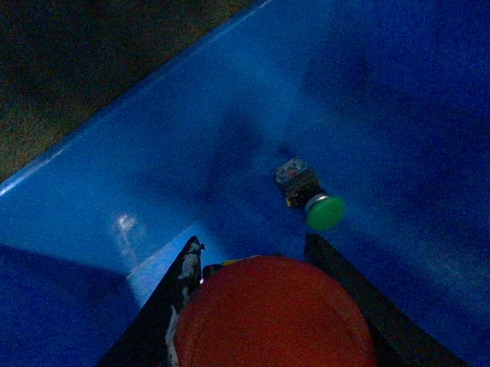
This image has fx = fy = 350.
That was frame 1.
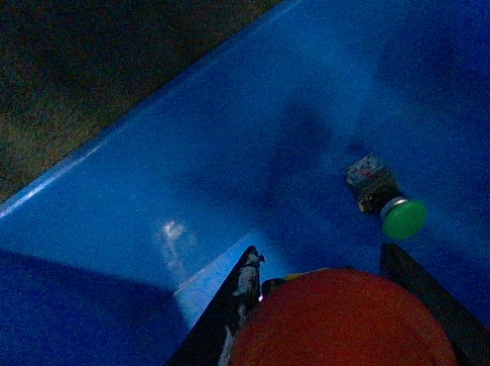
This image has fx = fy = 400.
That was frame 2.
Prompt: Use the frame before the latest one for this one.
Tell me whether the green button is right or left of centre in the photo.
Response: right

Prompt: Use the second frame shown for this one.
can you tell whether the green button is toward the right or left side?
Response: right

